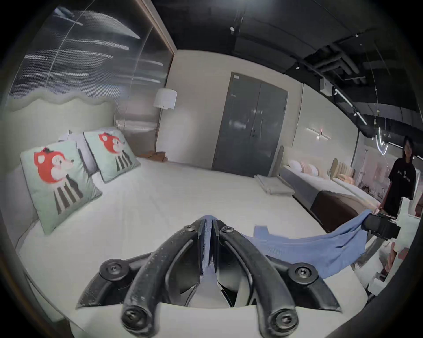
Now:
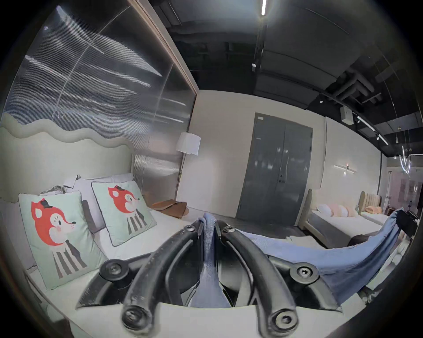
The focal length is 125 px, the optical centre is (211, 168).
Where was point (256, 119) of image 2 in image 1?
[232, 78]
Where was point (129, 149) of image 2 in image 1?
[112, 106]
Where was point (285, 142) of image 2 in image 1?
[259, 100]
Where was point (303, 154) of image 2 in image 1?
[276, 113]
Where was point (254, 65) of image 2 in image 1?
[232, 28]
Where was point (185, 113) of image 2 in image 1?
[162, 73]
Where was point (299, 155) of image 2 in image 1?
[273, 114]
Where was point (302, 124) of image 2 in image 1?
[278, 86]
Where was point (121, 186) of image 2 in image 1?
[109, 133]
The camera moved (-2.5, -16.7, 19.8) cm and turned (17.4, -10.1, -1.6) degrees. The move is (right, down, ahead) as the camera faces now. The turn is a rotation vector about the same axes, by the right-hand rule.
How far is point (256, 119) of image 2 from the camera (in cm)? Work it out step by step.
Same point in image 1: (232, 78)
Lens distortion: too large to triangulate
Depth by eye: about 242.9 cm
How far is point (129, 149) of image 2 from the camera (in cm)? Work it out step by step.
Same point in image 1: (112, 106)
Lens distortion: too large to triangulate
Depth by eye: about 109.5 cm
